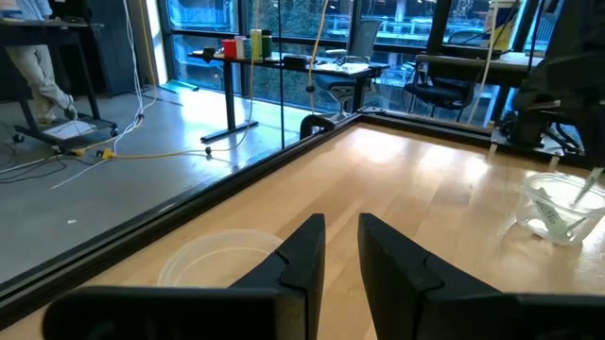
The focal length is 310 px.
Prompt: Depth of the point at (391, 217) from the viewer?
a. 24 centimetres
b. 72 centimetres
c. 41 centimetres
d. 14 centimetres
Response: c.

Prompt: What is the distance between the point at (384, 279) and the point at (280, 136), measured point to point?
a. 190 centimetres
b. 312 centimetres
Response: b.

Prompt: Tell me: the point at (384, 279) or the point at (74, 191), which is nearer the camera?
a. the point at (384, 279)
b. the point at (74, 191)
Response: a.

Prompt: The point at (270, 19) is how far from the camera?
a. 351 centimetres
b. 102 centimetres
c. 648 centimetres
d. 190 centimetres
Response: a.

Prompt: Does the gap between the lens and the point at (447, 210) exceed 20 centimetres?
a. Yes
b. No
Response: a.

Prompt: What depth does the camera see the point at (280, 136) at?
a. 53 centimetres
b. 316 centimetres
c. 96 centimetres
d. 174 centimetres
Response: b.

